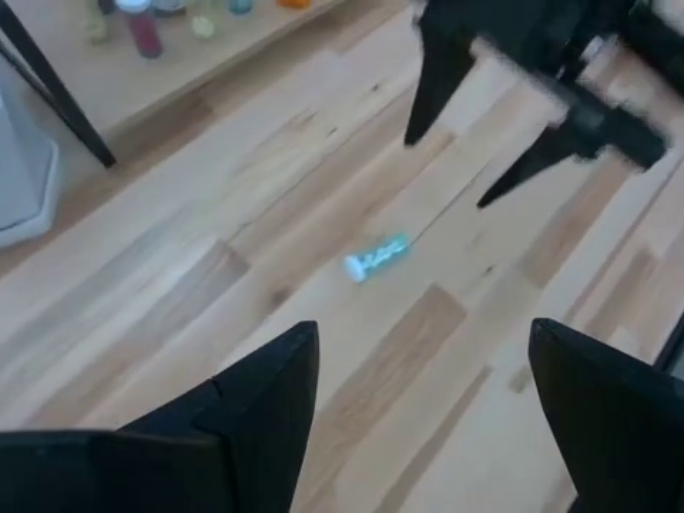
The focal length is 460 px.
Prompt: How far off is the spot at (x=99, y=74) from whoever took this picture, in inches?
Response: Around 16.3 in.

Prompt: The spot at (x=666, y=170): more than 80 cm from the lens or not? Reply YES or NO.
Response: NO.

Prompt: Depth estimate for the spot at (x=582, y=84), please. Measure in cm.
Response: Around 24.3 cm.

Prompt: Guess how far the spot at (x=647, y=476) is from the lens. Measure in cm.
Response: Around 6.1 cm.

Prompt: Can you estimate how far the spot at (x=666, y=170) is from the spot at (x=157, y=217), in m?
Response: Around 0.582 m.

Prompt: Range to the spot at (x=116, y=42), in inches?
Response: Around 16.7 in.

